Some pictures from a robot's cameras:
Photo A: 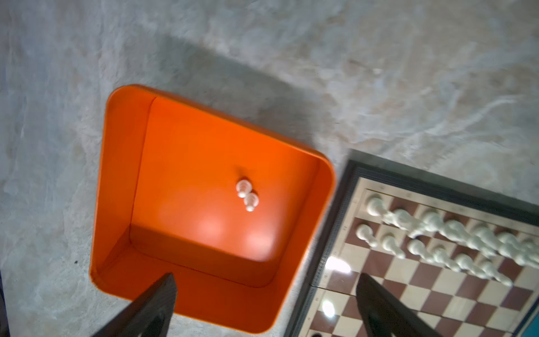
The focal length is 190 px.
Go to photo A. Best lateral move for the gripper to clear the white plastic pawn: left.
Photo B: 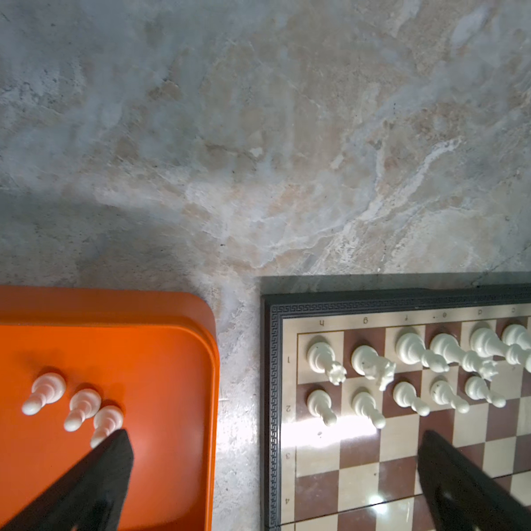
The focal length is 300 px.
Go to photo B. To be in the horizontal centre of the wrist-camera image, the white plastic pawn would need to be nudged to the right.
